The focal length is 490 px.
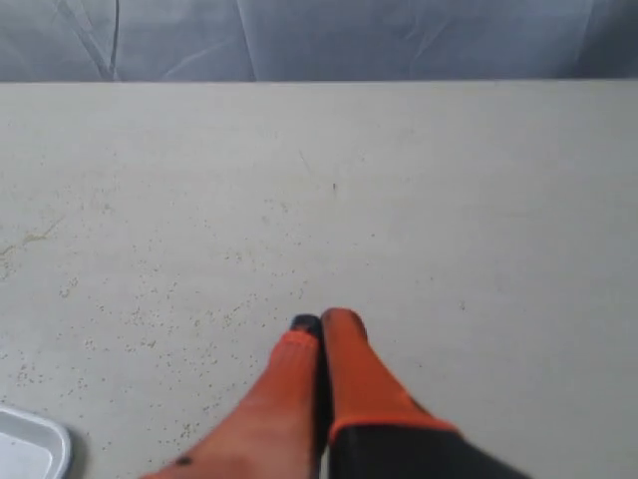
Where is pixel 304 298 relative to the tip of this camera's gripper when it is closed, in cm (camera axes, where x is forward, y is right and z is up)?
(33.0, -1.4, -4.0)

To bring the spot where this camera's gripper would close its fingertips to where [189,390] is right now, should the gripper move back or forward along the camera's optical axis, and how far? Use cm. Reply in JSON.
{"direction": "forward", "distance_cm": 28.6}

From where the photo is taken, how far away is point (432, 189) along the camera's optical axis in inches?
20.34

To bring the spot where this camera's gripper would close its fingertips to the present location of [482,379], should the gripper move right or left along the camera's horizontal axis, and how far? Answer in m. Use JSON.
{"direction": "right", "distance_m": 0.130}

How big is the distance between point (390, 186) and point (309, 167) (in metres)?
0.09

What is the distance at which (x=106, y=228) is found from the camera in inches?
20.47

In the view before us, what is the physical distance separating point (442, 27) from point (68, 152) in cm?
51.2

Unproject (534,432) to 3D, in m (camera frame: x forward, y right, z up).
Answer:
(0.367, 0.160, -0.158)

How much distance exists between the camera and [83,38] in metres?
0.78

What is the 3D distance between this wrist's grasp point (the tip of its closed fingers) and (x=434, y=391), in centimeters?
30.4

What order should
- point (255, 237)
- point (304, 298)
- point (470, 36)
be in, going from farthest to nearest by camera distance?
point (470, 36) → point (255, 237) → point (304, 298)

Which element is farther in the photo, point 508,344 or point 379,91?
point 379,91

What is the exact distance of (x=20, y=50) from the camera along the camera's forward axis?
80.3 centimetres

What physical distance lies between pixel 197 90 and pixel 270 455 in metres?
0.64

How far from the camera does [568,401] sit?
1.240 feet

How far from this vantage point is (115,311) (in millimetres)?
459

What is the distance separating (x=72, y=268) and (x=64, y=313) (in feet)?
0.16

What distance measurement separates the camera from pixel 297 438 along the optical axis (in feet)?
0.23

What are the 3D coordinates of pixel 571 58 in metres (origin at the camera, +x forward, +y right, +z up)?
(0.681, 0.348, 0.220)

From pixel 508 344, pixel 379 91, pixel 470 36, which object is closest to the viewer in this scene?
pixel 508 344

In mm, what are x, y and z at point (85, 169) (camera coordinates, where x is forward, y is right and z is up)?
(576, -271, 58)

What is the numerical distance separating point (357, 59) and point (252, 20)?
16.0cm

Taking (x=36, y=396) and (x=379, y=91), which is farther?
(x=379, y=91)

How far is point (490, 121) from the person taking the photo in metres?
0.57

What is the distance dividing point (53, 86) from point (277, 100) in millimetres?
317

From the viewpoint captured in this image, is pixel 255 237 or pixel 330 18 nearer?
pixel 255 237

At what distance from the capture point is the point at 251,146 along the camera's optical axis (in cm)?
57.8
